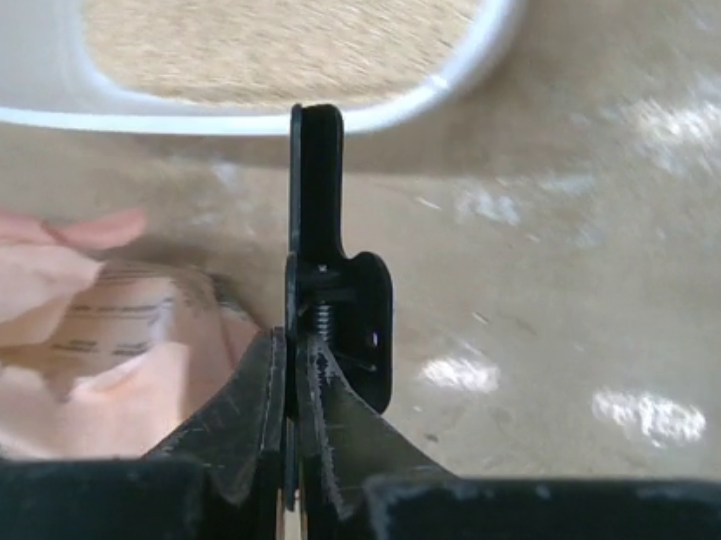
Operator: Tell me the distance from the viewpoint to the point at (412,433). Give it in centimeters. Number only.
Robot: 35
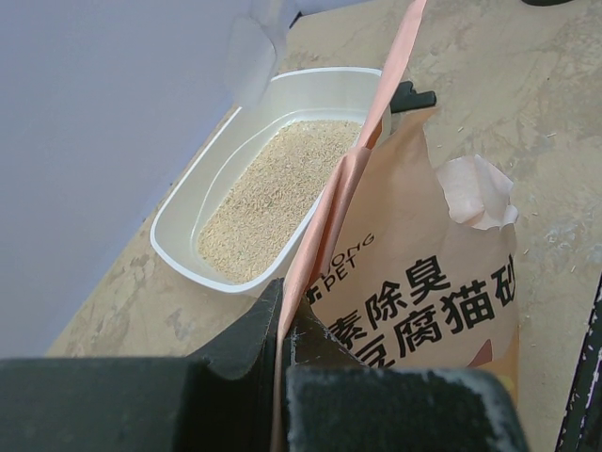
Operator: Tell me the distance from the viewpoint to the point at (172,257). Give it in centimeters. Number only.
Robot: 50
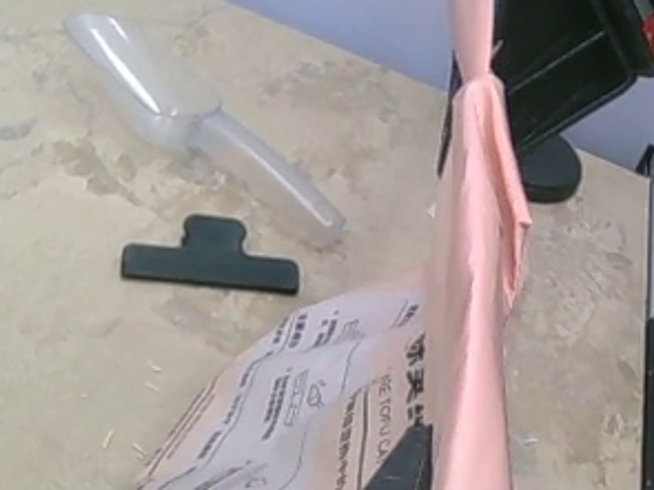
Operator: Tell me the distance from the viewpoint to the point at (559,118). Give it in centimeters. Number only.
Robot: 32
